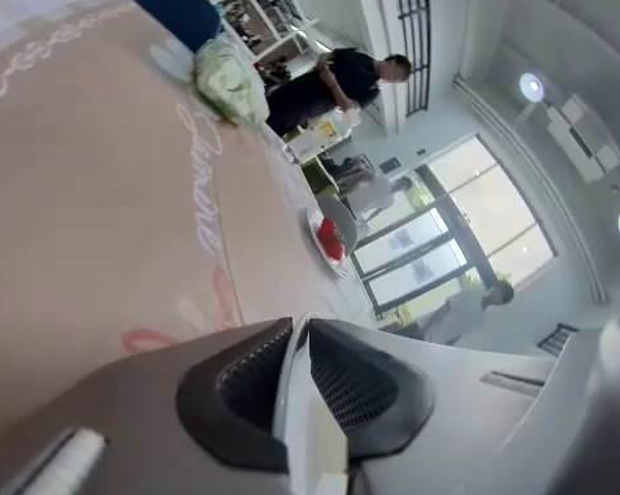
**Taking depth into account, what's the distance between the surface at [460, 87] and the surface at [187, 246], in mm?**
Approximately 6067 millimeters.

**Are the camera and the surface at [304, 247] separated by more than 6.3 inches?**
Yes.

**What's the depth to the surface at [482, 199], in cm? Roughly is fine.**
Approximately 335 centimeters.

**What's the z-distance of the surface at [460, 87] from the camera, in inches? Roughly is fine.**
Approximately 122 inches.

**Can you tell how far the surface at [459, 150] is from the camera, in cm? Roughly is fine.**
Approximately 355 centimeters.

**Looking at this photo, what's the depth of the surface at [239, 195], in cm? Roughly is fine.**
Approximately 18 centimeters.

